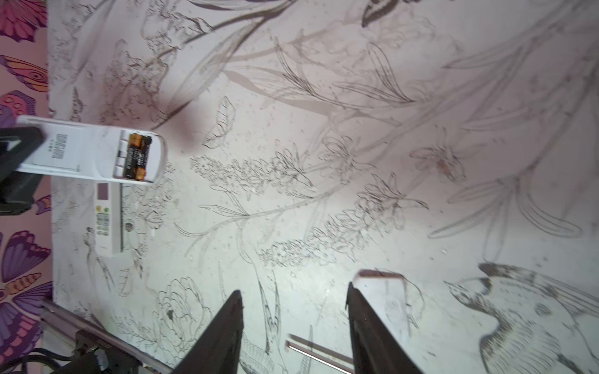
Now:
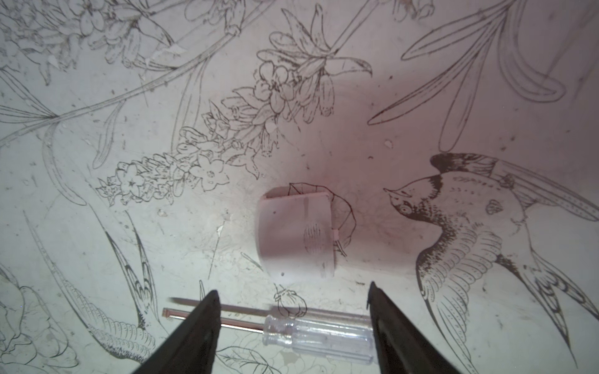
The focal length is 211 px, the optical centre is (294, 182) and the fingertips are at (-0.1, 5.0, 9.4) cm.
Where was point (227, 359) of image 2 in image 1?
out of view
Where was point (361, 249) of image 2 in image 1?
[430, 324]
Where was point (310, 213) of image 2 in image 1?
[390, 291]
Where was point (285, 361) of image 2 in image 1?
out of view
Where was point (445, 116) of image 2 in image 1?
[485, 238]
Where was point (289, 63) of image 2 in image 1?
[376, 200]
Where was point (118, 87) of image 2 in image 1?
[281, 204]
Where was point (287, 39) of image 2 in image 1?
[375, 188]
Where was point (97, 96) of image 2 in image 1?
[270, 207]
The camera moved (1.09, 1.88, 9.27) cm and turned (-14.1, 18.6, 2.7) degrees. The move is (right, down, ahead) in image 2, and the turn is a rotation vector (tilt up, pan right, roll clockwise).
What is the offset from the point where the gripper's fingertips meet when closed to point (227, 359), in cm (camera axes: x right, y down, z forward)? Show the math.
In image 1: out of view, so can't triangulate
Estimated depth ≈ 15.4 cm
Right of the camera ≈ -4.8 cm
Down from the camera ≈ 12.2 cm
Offset = (right, down, depth) - fingertips = (-4.8, 12.2, 15.4) - (-0.1, 5.0, 9.4) = (-4.7, 7.2, 6.0) cm
Between the fingers? no
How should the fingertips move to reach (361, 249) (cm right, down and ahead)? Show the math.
In image 1: (430, 324)
Lens distortion: small
With the camera's turn undone = (430, 324) rotated by (14.1, -18.6, -2.7) degrees = (342, 242)
Parallax in x = 342 - 361 = -19 px
Pixels from centre = 342 - 294 = 48 px
Depth = (focal length × move right - pixels from centre × move ahead) / parallax = (211 × 1.09 - 48 × 9.27) / (-19) = (229.99 - 444.96) / (-19) = -214.97 / (-19) = 11.3 cm
Right of the camera ≈ 3.6 cm
Down from the camera ≈ 3.4 cm
Offset = (right, down, depth) - fingertips = (3.6, 3.4, 11.3) - (-0.1, 5.0, 9.4) = (3.7, -1.6, 1.9) cm
Between the fingers? no
